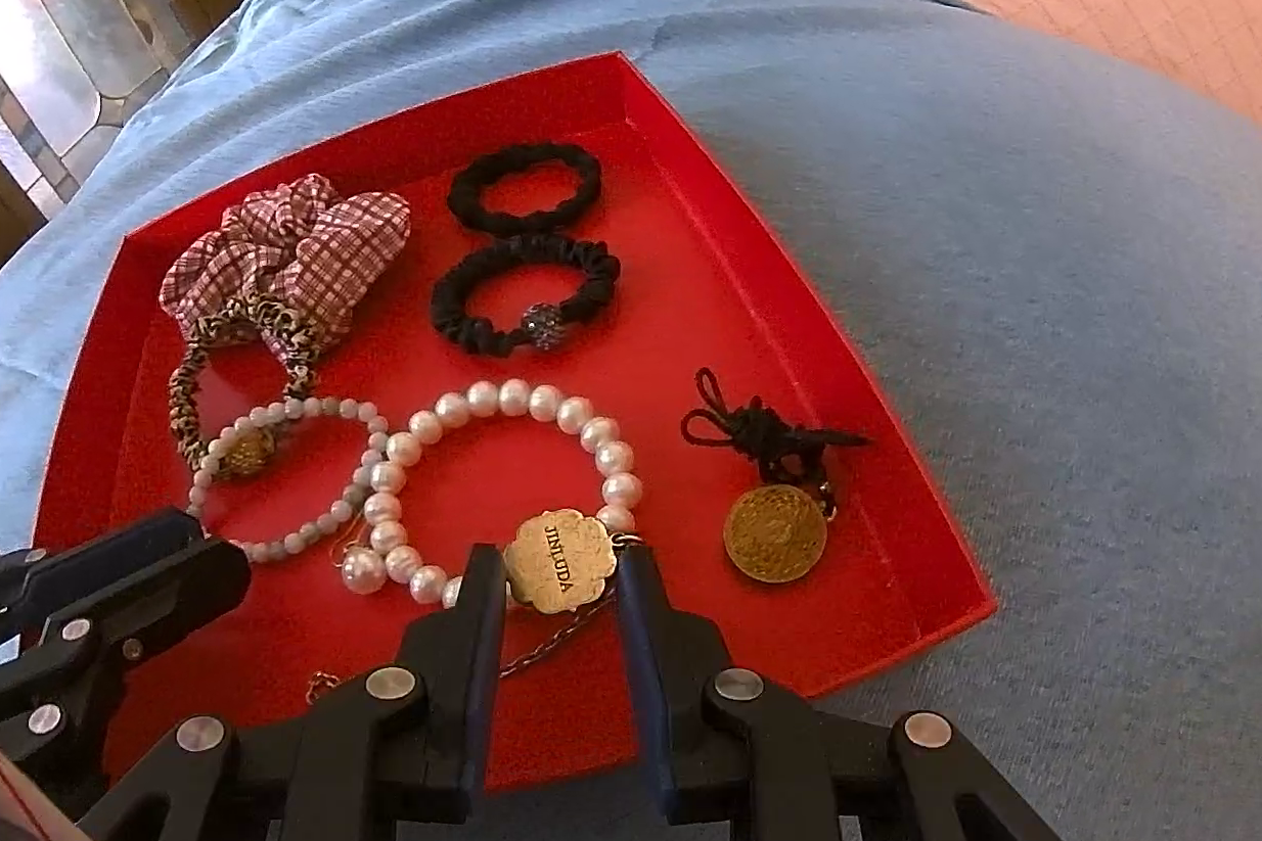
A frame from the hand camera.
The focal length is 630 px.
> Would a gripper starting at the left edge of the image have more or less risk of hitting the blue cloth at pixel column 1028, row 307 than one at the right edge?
less
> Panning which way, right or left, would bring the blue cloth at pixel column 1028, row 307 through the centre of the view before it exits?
right
